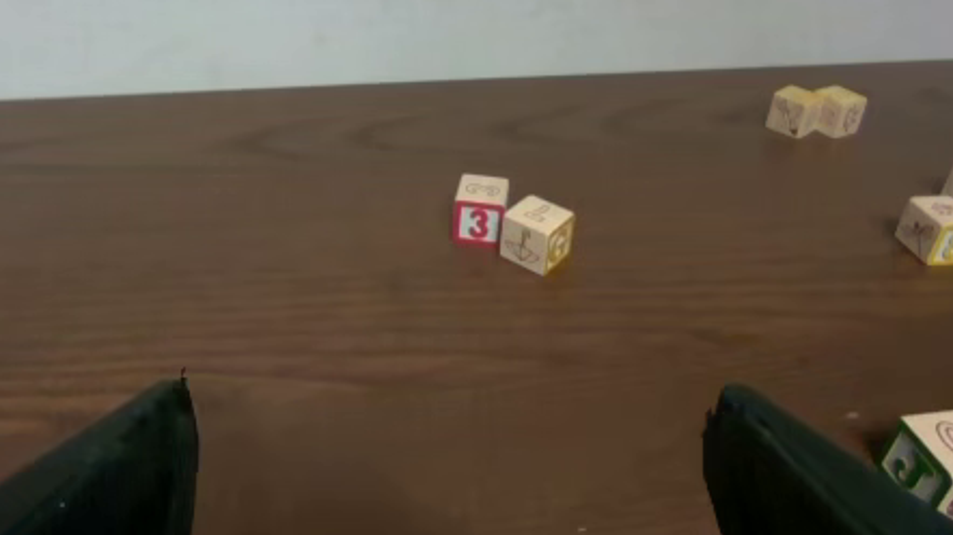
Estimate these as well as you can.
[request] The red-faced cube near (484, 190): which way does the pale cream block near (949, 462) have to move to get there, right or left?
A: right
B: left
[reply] B
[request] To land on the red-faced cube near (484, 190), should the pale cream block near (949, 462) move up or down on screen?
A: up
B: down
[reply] A
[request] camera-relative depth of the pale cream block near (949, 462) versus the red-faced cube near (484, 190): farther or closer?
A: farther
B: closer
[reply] B
